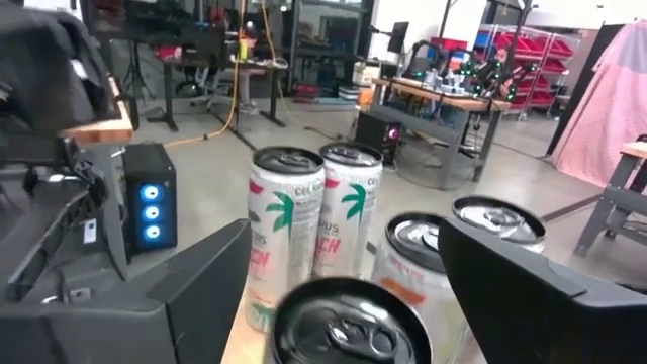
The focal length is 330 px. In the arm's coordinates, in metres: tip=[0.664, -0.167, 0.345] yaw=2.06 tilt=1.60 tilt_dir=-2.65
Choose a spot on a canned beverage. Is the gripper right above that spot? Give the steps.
Canned beverage: pixel (345, 324)
Spot straight below the gripper: (341, 312)
Error right in the image ≈ 0.002 m
Error up in the image ≈ -0.005 m
Image right, in the arm's axes = (cos(yaw), sin(yaw)) = (cos(2.06), sin(2.06)) = (-0.470, 0.883)
Image up, in the arm's axes = (-sin(yaw), cos(yaw)) = (-0.883, -0.470)
Move = error right * image right + error up * image up = 0.002 * (-0.470, 0.883) + (-0.005) * (-0.883, -0.470) = (0.003, 0.004) m
New position = tip + move = (0.664, -0.167) + (0.003, 0.004) = (0.667, -0.163) m
Length of the move = sqrt(0.003^2 + 0.004^2) = 0.005 m
Lined up (within 0.02 m)? 0.005 < 0.02, so yes
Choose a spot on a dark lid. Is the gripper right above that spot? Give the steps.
Dark lid: pixel (281, 160)
Spot straight below the gripper: (341, 312)
Error right in the image ≈ -0.038 m
Error up in the image ≈ 0.133 m
Image right, in the arm's axes = (cos(yaw), sin(yaw)) = (cos(2.06), sin(2.06)) = (-0.470, 0.883)
Image up, in the arm's axes = (-sin(yaw), cos(yaw)) = (-0.883, -0.470)
Move = error right * image right + error up * image up = -0.038 * (-0.470, 0.883) + 0.133 * (-0.883, -0.470) = (-0.100, -0.096) m
New position = tip + move = (0.664, -0.167) + (-0.100, -0.096) = (0.564, -0.263) m
Length of the move = sqrt((-0.100)^2 + (-0.096)^2) = 0.139 m
Lined up (within 0.02 m)? 0.139 >= 0.02, so no
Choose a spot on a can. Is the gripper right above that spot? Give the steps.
Can: pixel (351, 160)
Spot straight below the gripper: (341, 312)
Error right in the image ≈ 0.014 m
Error up in the image ≈ 0.154 m
Image right, in the arm's axes = (cos(yaw), sin(yaw)) = (cos(2.06), sin(2.06)) = (-0.470, 0.883)
Image up, in the arm's axes = (-sin(yaw), cos(yaw)) = (-0.883, -0.470)
Move = error right * image right + error up * image up = 0.014 * (-0.470, 0.883) + 0.154 * (-0.883, -0.470) = (-0.143, -0.060) m
New position = tip + move = (0.664, -0.167) + (-0.143, -0.060) = (0.521, -0.227) m
Length of the move = sqrt((-0.143)^2 + (-0.060)^2) = 0.155 m
Lined up (within 0.02 m)? 0.155 >= 0.02, so no
